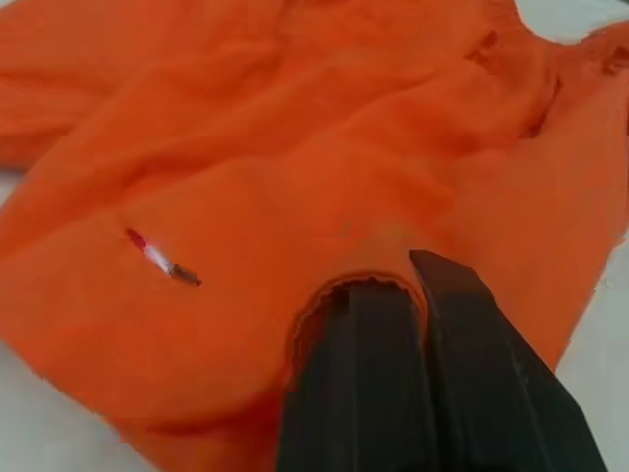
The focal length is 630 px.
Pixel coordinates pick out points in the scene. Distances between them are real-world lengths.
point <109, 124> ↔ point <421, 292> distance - 0.203 m
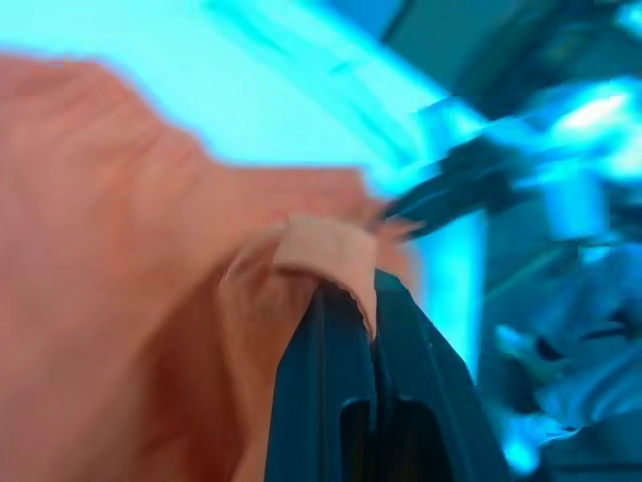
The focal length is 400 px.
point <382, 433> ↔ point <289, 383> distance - 0.017 m
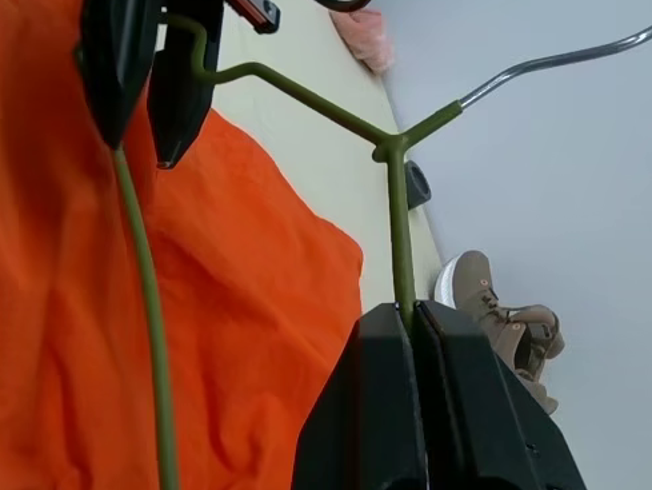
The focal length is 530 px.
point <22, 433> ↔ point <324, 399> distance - 0.162 m
